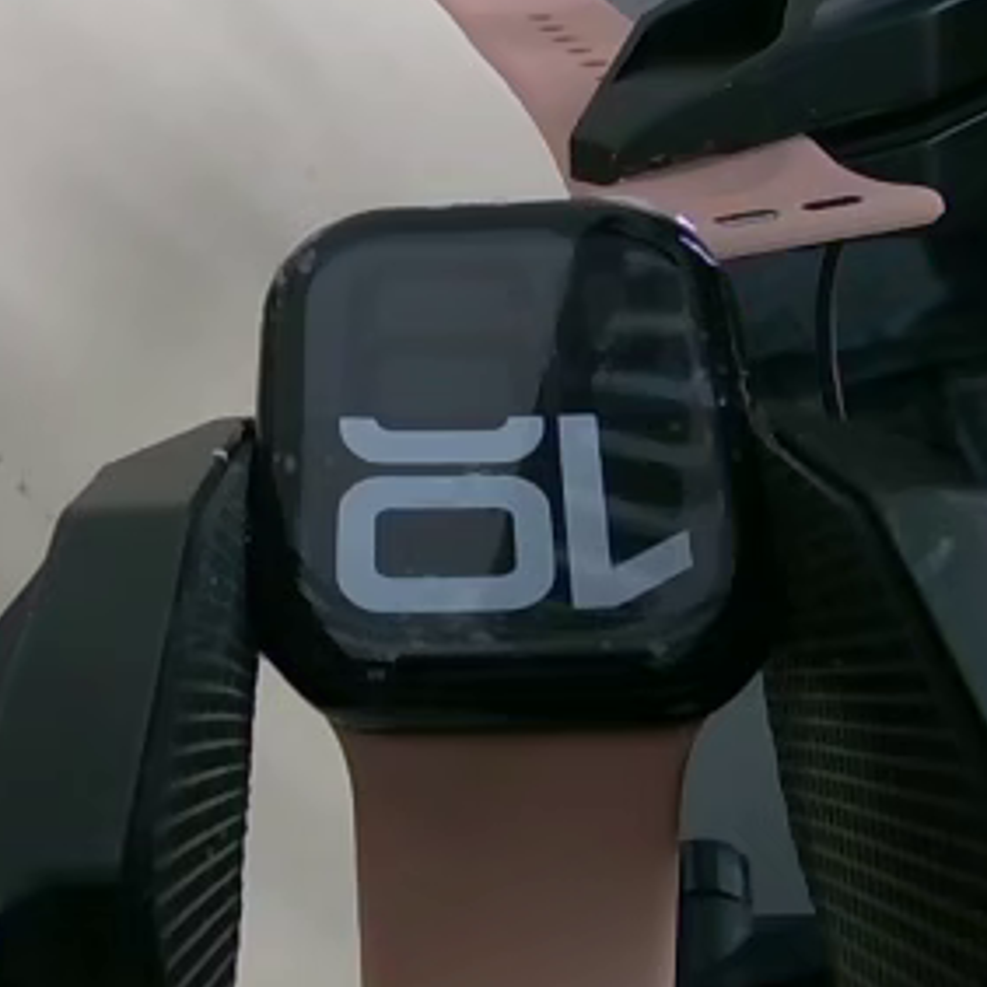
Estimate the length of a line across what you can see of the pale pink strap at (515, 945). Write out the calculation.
Physical size ≈ 2.1 cm
Endpoints: (362, 945), (673, 945)
Size in pixels = 673 − 362 = 311 px
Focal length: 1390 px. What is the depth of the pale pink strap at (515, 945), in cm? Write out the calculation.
Distance = focal length × physical size / size in pixels = 1390 × 2.1 / 311 = 9.4 cm
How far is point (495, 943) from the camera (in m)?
0.094
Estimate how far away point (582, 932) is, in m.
0.093
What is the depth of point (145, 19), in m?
0.248
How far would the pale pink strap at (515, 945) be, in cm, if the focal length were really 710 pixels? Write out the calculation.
Distance = focal length × physical size / size in pixels = 710 × 2.1 / 311 = 4.8 cm
